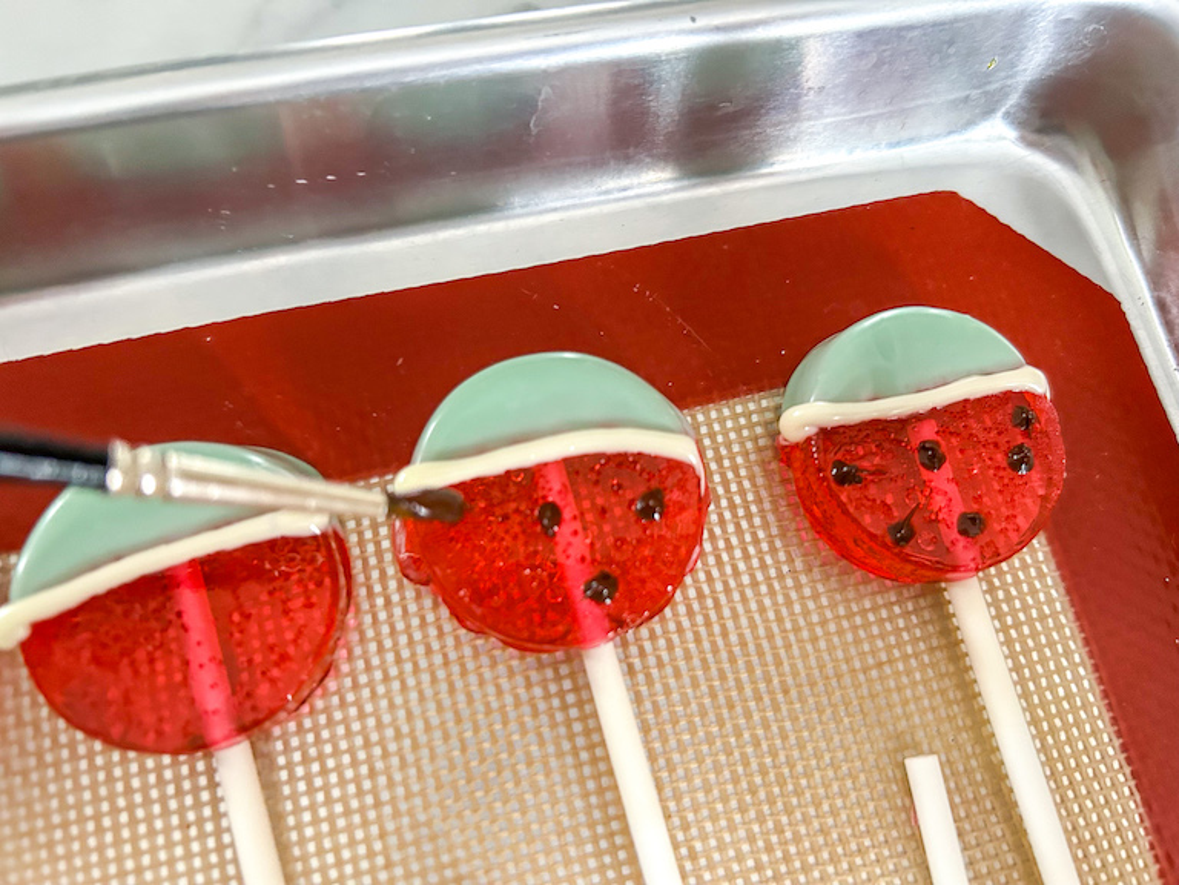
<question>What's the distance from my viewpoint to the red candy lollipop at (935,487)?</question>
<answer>Close to 21.2 cm.</answer>
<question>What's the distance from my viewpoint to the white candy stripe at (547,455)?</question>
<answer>Close to 20.5 cm.</answer>
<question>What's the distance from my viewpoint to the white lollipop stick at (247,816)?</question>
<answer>Close to 19.7 cm.</answer>
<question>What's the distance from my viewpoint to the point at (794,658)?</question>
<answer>Close to 21.9 cm.</answer>
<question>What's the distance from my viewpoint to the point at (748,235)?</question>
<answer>Close to 24.1 cm.</answer>
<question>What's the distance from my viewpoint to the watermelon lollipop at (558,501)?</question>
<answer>Close to 20.6 cm.</answer>
